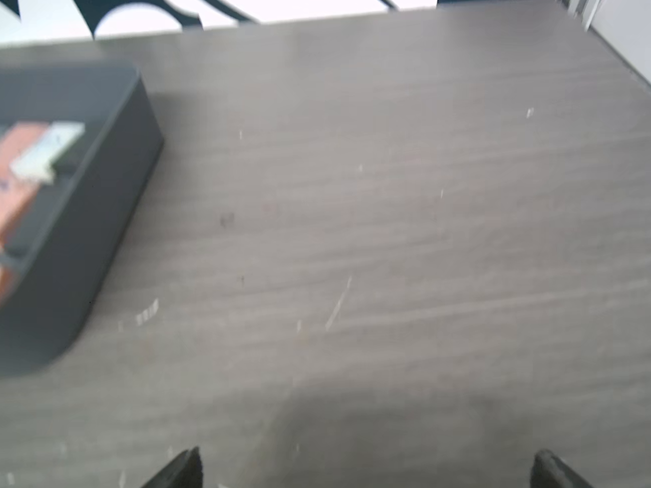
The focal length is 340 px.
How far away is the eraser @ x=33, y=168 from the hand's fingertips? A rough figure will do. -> Approximately 27 cm.
